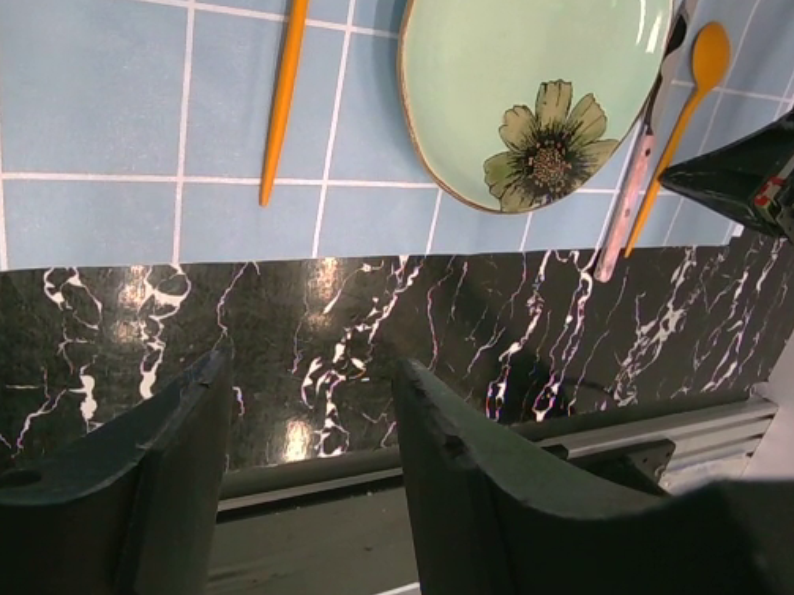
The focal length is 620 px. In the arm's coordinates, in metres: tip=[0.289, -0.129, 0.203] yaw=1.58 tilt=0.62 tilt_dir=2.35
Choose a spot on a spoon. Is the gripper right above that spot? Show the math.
Spoon: at (709, 56)
Spot straight below the gripper: (141, 173)
Error right in the picture: about 0.405 m
Error up in the picture: about 0.045 m
Picture right, in the arm's axes = (cos(yaw), sin(yaw)) = (cos(1.58), sin(1.58)) = (-0.009, 1.000)
Picture up, in the arm's axes = (-sin(yaw), cos(yaw)) = (-1.000, -0.009)
Move = error right * picture right + error up * picture up = 0.405 * (-0.009, 1.000) + 0.045 * (-1.000, -0.009) = (-0.049, 0.405) m
Goal = tip + move = (0.289, -0.129) + (-0.049, 0.405) = (0.240, 0.276) m
Length of the move = sqrt((-0.049)^2 + 0.405^2) = 0.408 m
Lined up (within 0.02 m)? 0.408 >= 0.02, so no
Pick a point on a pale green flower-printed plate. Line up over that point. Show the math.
Pale green flower-printed plate: at (537, 19)
Spot straight below the gripper: (141, 173)
Error right in the picture: about 0.233 m
Error up in the picture: about 0.069 m
Picture right, in the arm's axes = (cos(yaw), sin(yaw)) = (cos(1.58), sin(1.58)) = (-0.009, 1.000)
Picture up, in the arm's axes = (-sin(yaw), cos(yaw)) = (-1.000, -0.009)
Move = error right * picture right + error up * picture up = 0.233 * (-0.009, 1.000) + 0.069 * (-1.000, -0.009) = (-0.071, 0.232) m
Goal = tip + move = (0.289, -0.129) + (-0.071, 0.232) = (0.218, 0.103) m
Length of the move = sqrt((-0.071)^2 + 0.232^2) = 0.243 m
Lined up already (within 0.02 m)? 0.243 >= 0.02, so no
